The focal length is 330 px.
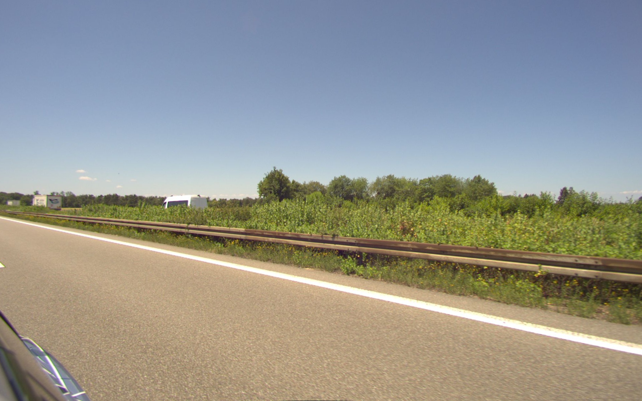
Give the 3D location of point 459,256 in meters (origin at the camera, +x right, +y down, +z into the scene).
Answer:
(2.45, 0.95, 5.70)

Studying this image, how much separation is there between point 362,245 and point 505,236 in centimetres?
268

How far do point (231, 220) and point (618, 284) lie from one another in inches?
419

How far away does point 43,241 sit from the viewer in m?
14.1

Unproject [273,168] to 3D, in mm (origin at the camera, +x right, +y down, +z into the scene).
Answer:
(-8358, -5813, 65289)

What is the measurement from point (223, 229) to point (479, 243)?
7439 mm

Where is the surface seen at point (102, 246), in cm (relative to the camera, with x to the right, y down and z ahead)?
(-775, 165, 1211)

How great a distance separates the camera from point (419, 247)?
20.5 ft

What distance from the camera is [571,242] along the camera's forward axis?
5.44 meters

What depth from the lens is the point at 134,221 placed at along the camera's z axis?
1533 centimetres

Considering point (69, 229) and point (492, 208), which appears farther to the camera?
point (492, 208)

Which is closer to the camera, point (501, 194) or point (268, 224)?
point (268, 224)

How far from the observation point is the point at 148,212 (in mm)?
18492

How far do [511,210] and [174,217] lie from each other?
28267 millimetres

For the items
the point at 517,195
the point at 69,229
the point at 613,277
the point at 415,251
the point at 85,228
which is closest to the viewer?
the point at 613,277

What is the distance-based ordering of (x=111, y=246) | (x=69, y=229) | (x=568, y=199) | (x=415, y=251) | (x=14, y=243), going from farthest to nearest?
(x=568, y=199) → (x=69, y=229) → (x=14, y=243) → (x=111, y=246) → (x=415, y=251)

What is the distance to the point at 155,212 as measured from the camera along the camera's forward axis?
56.0 ft

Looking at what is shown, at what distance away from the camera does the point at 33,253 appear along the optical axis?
10.3 meters

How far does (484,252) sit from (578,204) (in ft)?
96.1

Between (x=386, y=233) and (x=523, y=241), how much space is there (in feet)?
8.80

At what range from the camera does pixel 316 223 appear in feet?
32.9

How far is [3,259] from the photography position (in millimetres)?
9283

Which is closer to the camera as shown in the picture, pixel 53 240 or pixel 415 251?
pixel 415 251
